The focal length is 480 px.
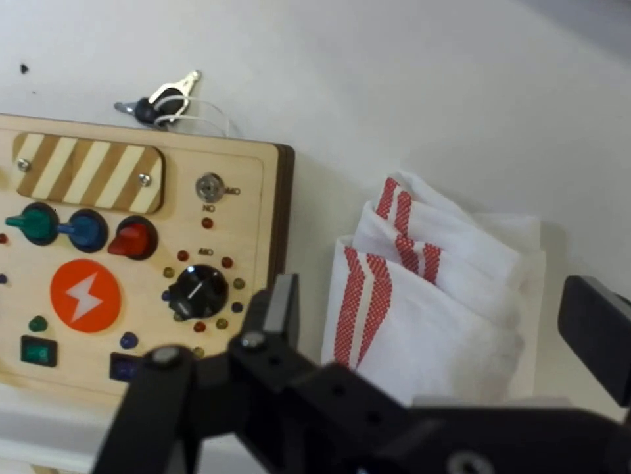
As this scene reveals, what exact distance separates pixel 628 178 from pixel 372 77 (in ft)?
0.432

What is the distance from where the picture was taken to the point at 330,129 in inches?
9.90

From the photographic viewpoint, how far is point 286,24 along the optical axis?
0.818ft

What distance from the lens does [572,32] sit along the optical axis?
0.219 m

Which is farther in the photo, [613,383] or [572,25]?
[572,25]

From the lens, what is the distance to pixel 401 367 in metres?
0.209

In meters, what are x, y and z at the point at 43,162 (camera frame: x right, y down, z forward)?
(-0.140, -0.039, 0.256)

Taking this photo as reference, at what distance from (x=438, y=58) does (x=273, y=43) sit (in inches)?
3.34

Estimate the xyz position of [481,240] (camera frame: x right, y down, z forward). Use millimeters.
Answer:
(70, 2, 200)

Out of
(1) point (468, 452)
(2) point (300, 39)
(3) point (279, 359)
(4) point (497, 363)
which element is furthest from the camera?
(2) point (300, 39)

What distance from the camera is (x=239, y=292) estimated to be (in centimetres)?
24.6

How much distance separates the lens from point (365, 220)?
23.2cm

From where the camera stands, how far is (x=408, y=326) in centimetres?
20.9

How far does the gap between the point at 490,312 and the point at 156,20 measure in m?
0.227

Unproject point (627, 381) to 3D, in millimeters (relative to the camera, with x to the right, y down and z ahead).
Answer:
(78, 36, 117)

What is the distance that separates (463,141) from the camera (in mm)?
237

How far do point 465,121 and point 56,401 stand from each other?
294mm

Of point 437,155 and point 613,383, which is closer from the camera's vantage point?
point 613,383

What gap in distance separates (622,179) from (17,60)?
1.092 ft

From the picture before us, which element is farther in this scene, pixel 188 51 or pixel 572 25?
pixel 188 51

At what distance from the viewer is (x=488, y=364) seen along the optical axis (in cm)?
19.7

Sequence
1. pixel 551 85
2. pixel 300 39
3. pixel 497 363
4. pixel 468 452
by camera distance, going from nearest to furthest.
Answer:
pixel 468 452 → pixel 497 363 → pixel 551 85 → pixel 300 39

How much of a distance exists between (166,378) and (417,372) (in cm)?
13.1
